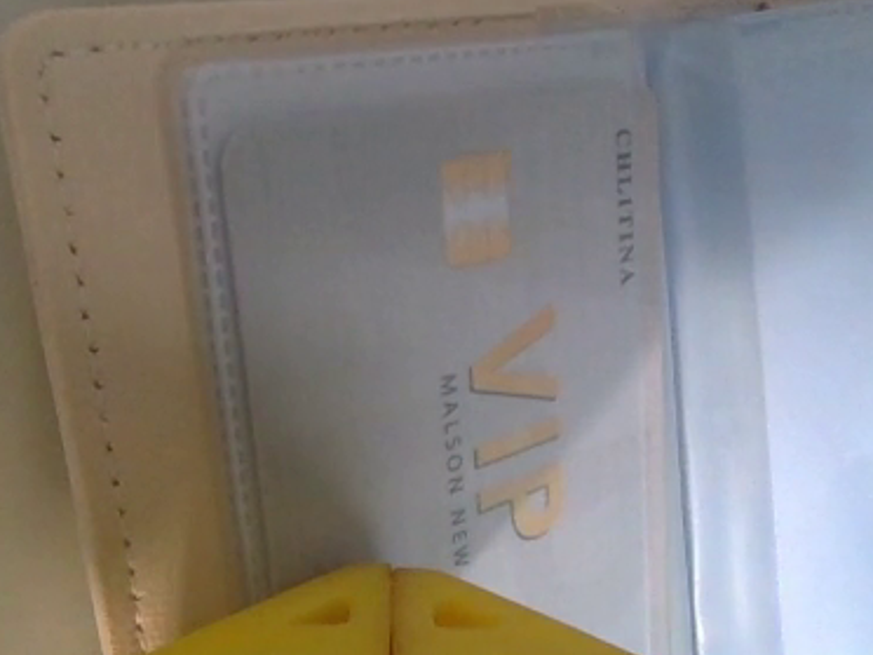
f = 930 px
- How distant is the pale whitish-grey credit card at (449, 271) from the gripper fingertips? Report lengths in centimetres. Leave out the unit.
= 3.6
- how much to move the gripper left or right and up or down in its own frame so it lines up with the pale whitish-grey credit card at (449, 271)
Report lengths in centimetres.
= 0.6 to the right / 3.1 up
